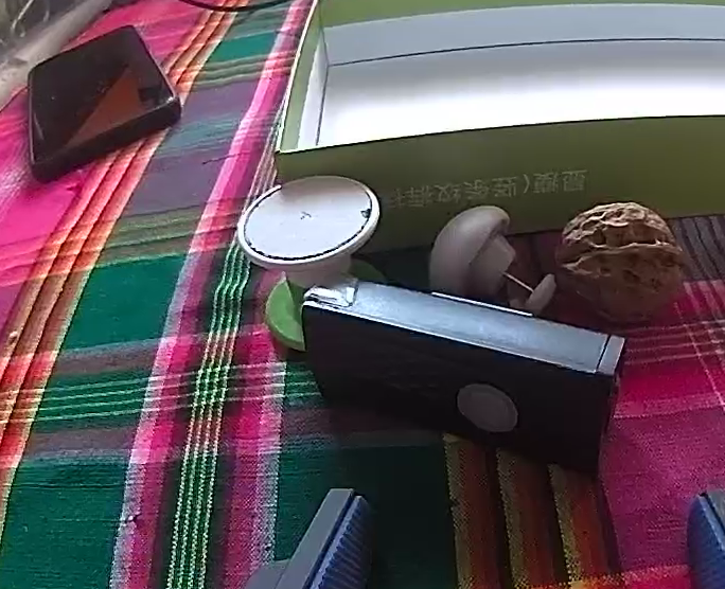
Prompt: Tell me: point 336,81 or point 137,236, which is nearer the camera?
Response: point 137,236

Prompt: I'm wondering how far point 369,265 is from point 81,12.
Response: 21.3 in

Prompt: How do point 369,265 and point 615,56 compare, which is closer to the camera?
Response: point 369,265

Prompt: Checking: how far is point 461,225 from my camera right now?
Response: 6.0 in

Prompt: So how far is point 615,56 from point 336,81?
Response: 4.9 in

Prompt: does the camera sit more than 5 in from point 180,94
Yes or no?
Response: yes

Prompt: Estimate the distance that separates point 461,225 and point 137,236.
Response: 4.8 in

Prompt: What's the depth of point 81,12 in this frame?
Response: 21.8 in

